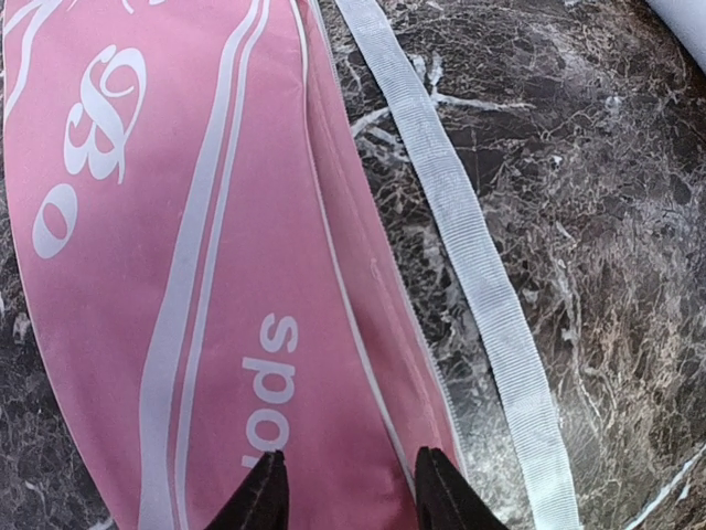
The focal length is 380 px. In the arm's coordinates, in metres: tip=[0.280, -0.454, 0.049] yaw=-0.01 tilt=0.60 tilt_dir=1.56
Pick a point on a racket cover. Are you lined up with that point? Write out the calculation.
Racket cover: pixel (167, 276)
Going straight down, the gripper lands at: (352, 449)
Offset right in the image: about -0.063 m
Offset up in the image: about 0.056 m
Image right, in the arm's axes = (cos(yaw), sin(yaw)) = (cos(-0.01), sin(-0.01)) = (1.000, -0.010)
Image up, in the arm's axes = (-sin(yaw), cos(yaw)) = (0.010, 1.000)
Move = offset right * image right + offset up * image up = -0.063 * (1.000, -0.010) + 0.056 * (0.010, 1.000) = (-0.062, 0.057) m
New position = tip + move = (0.280, -0.454) + (-0.062, 0.057) = (0.218, -0.397) m
Length of the move = sqrt((-0.062)^2 + 0.057^2) = 0.084 m
Lined up (within 0.02 m)? 0.084 >= 0.02, so no
